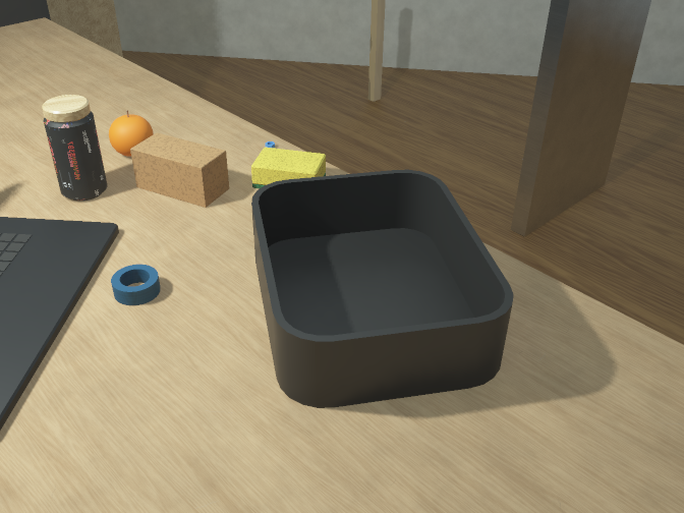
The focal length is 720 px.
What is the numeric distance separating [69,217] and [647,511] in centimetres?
73.2

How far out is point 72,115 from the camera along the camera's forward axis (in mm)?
889

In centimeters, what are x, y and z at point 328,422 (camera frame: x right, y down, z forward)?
(-1.2, 15.0, 65.2)

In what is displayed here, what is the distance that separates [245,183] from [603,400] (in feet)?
1.802

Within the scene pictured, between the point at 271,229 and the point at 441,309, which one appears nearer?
the point at 441,309

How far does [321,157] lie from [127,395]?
44.9cm

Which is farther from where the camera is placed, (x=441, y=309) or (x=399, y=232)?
(x=399, y=232)

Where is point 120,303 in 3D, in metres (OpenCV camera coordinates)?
(-0.240, 0.051, 0.785)

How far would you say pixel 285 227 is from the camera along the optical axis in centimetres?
87.4

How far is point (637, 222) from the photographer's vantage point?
7.180 feet

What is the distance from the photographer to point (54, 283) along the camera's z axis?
79.4 centimetres

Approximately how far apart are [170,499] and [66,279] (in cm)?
32.1

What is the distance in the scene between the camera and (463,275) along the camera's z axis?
0.791 metres

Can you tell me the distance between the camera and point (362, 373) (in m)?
0.649

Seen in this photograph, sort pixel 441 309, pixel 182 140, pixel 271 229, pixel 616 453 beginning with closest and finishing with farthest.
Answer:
1. pixel 616 453
2. pixel 441 309
3. pixel 271 229
4. pixel 182 140

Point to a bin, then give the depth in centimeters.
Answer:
(376, 281), 81.9 centimeters

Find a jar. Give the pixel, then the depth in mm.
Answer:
(74, 147), 908 mm

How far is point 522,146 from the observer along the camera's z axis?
2594 millimetres

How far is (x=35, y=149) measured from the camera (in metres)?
1.078
